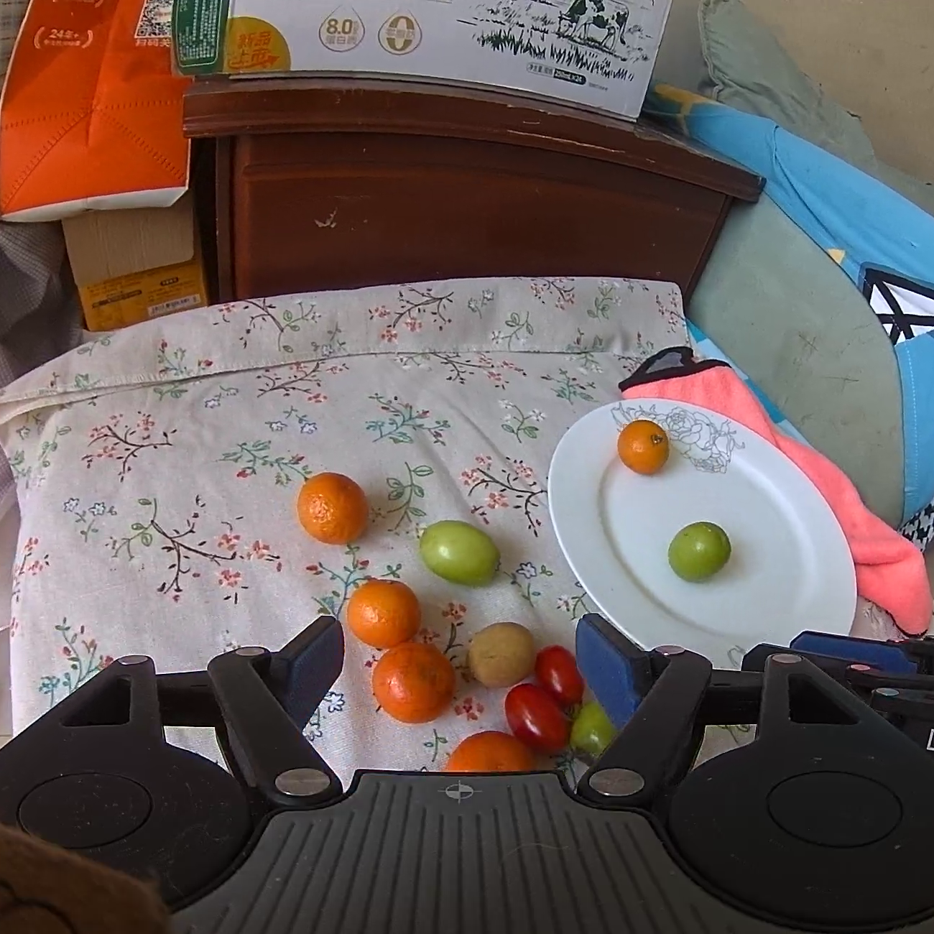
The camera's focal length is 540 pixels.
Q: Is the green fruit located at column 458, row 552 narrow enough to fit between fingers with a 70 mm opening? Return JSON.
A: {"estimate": true}
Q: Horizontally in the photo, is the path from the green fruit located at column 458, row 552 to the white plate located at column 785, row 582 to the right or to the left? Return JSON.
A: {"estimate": "right"}
